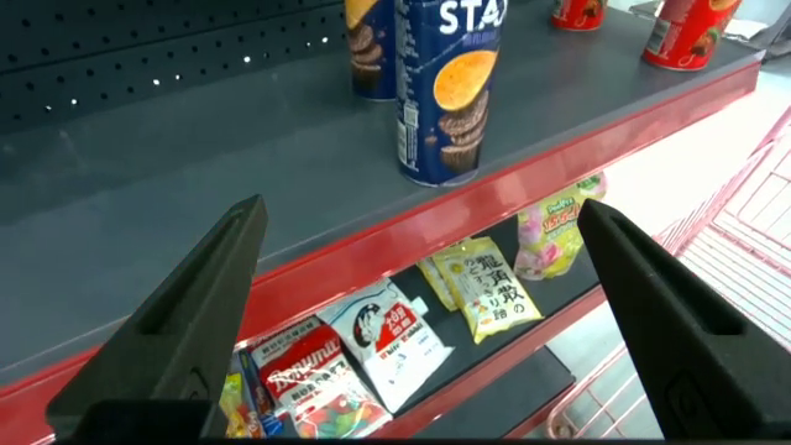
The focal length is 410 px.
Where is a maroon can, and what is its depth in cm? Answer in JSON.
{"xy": [693, 20], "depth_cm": 41.9}
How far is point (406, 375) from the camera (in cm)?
61.2
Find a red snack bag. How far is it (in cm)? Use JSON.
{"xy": [309, 377], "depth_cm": 58.4}
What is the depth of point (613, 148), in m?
0.386
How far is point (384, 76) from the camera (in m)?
0.392
